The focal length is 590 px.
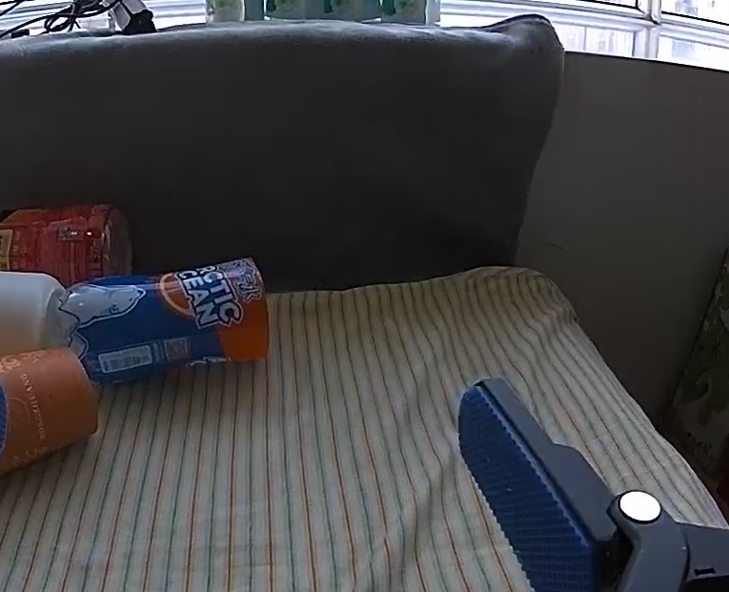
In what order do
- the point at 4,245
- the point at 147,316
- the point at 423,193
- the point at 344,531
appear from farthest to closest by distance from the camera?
1. the point at 423,193
2. the point at 4,245
3. the point at 147,316
4. the point at 344,531

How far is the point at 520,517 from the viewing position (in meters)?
0.09

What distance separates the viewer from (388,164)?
0.45 m

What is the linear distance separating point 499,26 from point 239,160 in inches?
9.63

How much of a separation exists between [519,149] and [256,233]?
226mm

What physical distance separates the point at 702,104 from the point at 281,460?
0.49 m

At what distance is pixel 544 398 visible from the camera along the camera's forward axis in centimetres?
34.3

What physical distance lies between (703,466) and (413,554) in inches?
20.96

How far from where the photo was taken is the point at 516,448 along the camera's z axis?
0.313 ft

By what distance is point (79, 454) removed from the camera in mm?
282

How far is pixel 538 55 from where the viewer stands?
0.43m

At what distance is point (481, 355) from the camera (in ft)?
1.25

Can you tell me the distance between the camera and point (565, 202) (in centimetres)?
50.4

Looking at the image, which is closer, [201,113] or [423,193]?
[201,113]

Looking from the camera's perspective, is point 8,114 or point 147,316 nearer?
point 147,316

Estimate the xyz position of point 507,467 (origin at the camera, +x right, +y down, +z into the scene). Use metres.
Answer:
(0.026, 0.030, 0.098)

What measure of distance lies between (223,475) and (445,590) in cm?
12.5

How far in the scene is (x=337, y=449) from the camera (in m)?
0.31

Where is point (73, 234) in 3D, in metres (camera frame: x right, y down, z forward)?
(-0.196, -0.039, 0.362)

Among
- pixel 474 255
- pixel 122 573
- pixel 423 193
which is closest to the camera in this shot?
pixel 122 573

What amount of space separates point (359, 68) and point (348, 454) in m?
0.27

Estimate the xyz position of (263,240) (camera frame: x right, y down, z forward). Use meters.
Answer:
(-0.080, -0.044, 0.458)

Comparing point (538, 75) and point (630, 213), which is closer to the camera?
point (538, 75)
